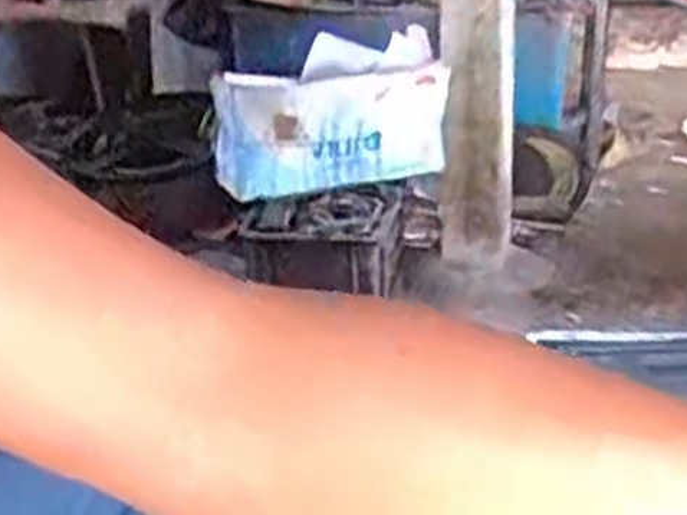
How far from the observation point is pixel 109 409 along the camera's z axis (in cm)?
30.6

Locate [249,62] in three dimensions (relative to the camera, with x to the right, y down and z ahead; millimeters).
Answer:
(-183, -377, 2183)

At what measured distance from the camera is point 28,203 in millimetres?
310

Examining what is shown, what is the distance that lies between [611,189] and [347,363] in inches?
87.13

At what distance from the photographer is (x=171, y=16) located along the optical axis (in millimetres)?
2644

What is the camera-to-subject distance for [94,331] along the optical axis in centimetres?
30.4

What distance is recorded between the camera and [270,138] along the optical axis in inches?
69.10

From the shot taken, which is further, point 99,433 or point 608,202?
point 608,202

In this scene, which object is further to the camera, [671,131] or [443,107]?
[671,131]

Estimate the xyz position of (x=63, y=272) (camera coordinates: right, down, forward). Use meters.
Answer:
(-0.076, 0.004, 0.306)

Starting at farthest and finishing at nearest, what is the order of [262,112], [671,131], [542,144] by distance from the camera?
[671,131] → [542,144] → [262,112]

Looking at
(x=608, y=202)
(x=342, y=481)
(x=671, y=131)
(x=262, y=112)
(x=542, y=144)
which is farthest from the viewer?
(x=671, y=131)

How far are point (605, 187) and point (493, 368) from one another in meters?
2.163

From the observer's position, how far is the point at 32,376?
299mm

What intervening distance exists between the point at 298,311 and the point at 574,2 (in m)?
1.795

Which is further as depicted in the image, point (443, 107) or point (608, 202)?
point (608, 202)

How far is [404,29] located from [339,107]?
0.316 meters

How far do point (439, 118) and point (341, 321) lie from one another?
1506mm

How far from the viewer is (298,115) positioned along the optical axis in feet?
5.773

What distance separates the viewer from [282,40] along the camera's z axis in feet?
7.045

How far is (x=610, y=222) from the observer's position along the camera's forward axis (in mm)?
2271

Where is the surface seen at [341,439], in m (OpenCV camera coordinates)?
(-0.001, 0.049, 0.305)

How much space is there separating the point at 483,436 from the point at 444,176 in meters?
1.578
